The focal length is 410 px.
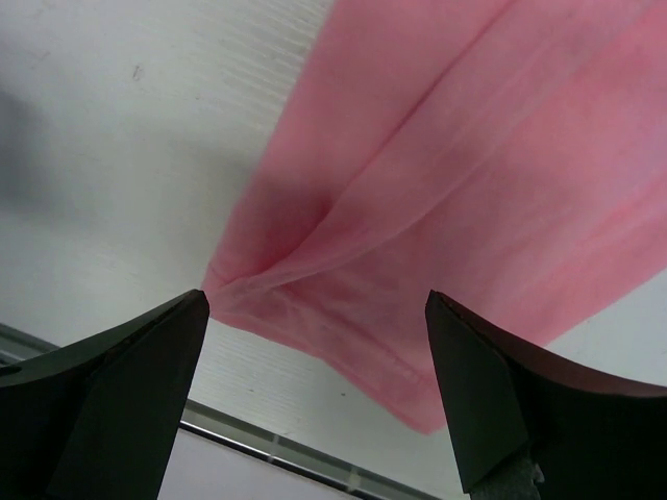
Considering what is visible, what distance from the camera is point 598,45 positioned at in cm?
13.0

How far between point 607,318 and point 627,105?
99 mm

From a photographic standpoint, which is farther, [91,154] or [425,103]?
[91,154]

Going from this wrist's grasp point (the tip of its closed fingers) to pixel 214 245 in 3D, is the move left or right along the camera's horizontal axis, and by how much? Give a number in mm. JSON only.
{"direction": "left", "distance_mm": 53}

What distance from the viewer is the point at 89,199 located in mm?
200

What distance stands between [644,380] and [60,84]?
306 mm

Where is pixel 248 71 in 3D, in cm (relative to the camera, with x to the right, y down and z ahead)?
(-3.2, -7.0, 15.4)

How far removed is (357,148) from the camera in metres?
0.162

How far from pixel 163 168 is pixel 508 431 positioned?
0.169m

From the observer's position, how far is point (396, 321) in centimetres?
20.9

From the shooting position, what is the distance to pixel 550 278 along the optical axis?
0.595 feet

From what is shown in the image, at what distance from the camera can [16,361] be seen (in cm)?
28.0

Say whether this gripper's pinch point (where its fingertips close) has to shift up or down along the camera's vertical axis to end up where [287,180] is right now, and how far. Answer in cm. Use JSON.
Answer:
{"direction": "up", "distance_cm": 4.9}

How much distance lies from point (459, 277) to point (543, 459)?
124 mm

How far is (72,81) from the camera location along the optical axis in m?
0.168

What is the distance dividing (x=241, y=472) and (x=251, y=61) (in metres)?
0.295

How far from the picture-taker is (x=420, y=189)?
16.6 centimetres

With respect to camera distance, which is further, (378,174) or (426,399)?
(426,399)

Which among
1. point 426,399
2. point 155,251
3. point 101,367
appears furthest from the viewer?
point 426,399

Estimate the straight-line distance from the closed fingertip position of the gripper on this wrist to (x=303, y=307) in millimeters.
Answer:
63

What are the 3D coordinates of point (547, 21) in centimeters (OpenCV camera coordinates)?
(6.9, -7.5, 12.9)

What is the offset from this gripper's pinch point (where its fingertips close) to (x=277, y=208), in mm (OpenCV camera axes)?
(-19, -38, 33)

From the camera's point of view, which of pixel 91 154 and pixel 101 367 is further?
pixel 91 154

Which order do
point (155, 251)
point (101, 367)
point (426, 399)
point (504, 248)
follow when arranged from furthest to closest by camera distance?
point (426, 399) → point (155, 251) → point (504, 248) → point (101, 367)

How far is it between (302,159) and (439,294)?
3.04 inches

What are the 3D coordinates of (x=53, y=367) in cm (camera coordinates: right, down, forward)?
(-5.4, 2.1, 7.7)

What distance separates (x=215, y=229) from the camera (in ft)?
0.648
